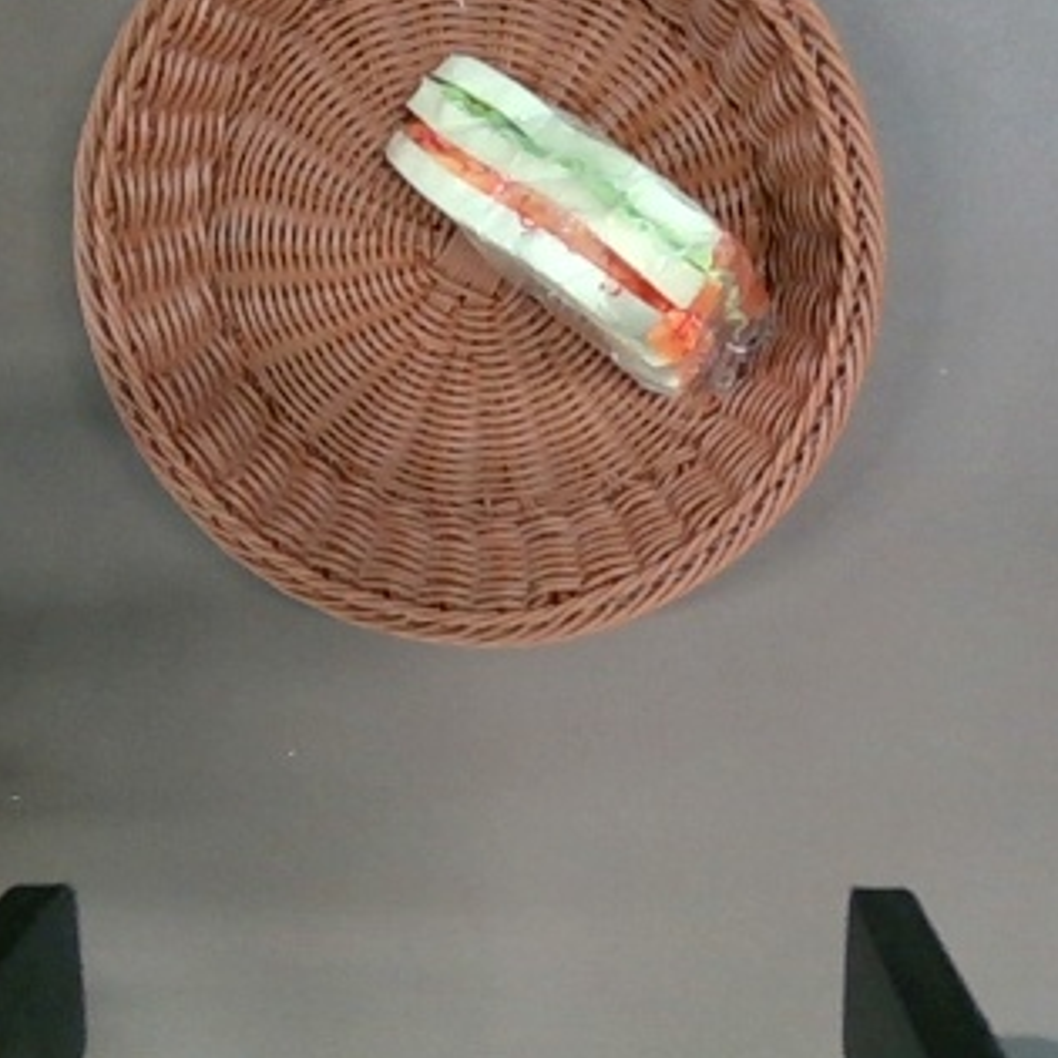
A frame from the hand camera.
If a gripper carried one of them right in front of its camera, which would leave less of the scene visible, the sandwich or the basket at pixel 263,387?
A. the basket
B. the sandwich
A

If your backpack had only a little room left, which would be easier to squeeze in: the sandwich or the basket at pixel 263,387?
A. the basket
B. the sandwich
B

